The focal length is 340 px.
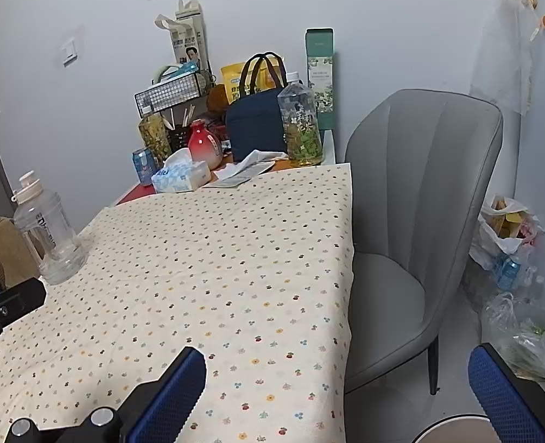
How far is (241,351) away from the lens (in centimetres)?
34.8

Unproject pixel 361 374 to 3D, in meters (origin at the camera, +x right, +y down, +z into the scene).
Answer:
(0.172, 0.308, 0.604)

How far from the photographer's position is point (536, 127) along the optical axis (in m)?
0.87

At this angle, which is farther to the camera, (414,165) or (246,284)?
(414,165)

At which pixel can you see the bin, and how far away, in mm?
(464,427), 459 mm

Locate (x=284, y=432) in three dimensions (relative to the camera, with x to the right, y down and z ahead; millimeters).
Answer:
(3, 183, 250)

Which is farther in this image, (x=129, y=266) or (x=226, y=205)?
(x=226, y=205)

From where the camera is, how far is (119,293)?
1.660 feet

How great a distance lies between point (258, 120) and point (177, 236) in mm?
401

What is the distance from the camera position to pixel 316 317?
36.8cm

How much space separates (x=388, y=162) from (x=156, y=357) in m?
0.72

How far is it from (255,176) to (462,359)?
36.84 inches

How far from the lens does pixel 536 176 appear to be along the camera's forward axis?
0.93 meters

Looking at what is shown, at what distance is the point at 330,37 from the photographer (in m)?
0.96

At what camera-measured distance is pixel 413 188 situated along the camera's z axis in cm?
77.5

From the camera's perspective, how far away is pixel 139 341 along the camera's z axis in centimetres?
39.8

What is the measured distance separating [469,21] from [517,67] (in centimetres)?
24.3
